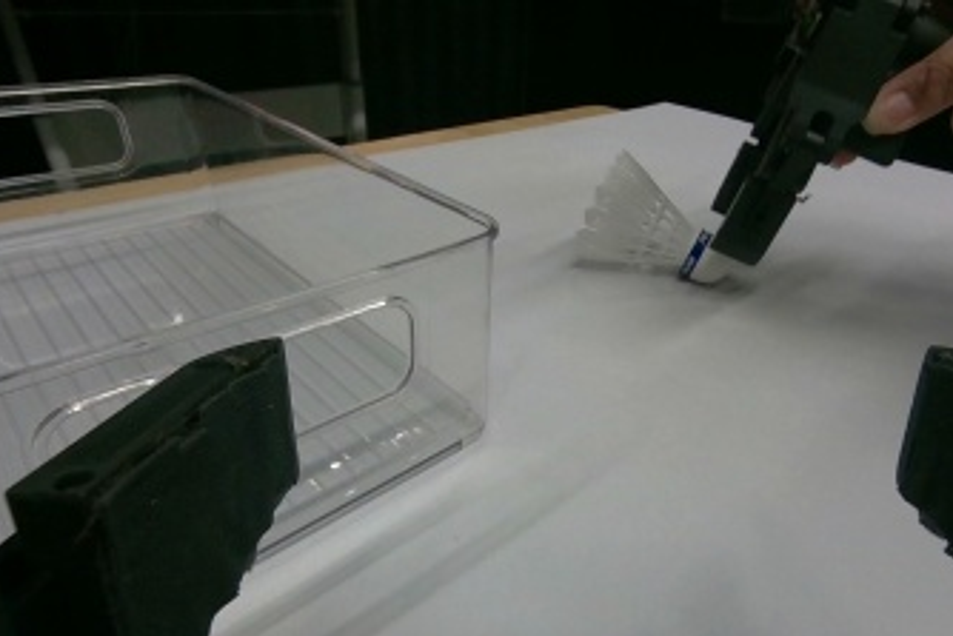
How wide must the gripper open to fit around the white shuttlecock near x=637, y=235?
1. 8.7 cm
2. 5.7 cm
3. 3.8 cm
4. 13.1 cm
2
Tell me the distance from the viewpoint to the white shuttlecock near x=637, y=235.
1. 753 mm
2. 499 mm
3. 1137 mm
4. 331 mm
4
